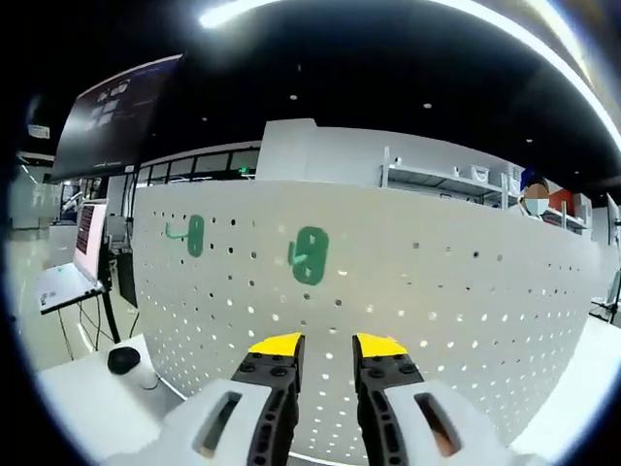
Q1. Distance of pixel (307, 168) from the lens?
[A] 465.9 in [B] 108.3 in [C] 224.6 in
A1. B

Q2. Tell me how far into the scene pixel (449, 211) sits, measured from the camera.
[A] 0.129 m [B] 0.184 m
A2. A

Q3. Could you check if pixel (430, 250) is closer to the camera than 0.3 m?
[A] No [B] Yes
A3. B

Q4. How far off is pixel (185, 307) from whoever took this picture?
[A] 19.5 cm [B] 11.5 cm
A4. A

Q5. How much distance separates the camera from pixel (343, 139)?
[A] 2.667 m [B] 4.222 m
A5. A

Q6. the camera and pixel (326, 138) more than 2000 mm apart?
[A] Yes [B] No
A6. A

